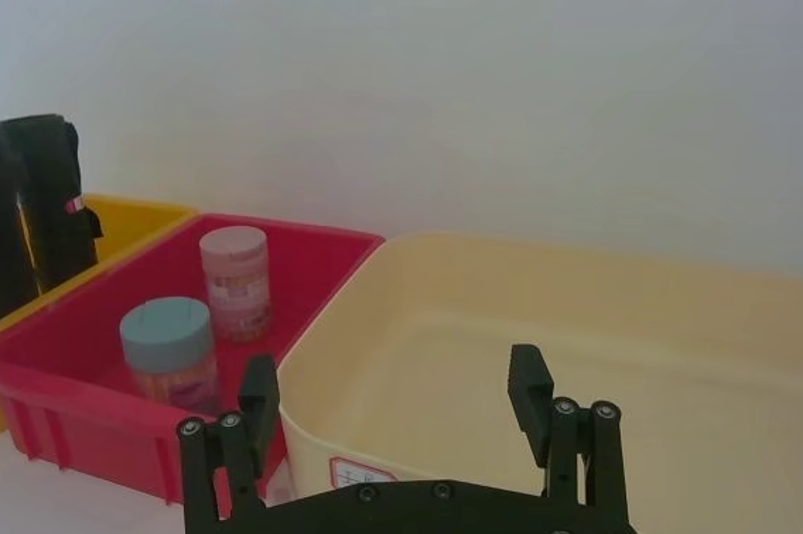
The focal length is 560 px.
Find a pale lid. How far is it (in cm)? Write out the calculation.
Position in the image: (233, 243)
Endpoints: (200, 250), (266, 250)
Size in the image = 266 - 200 = 66 px
Physical size: about 4.7 cm
Depth = focal length * physical size / size in the image = 560 * 4.7 / 66 = 39.9 cm
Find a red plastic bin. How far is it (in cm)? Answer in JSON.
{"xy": [61, 397], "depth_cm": 27.6}
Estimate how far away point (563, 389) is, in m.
0.389
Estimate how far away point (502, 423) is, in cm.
36.2
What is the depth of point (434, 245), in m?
0.447
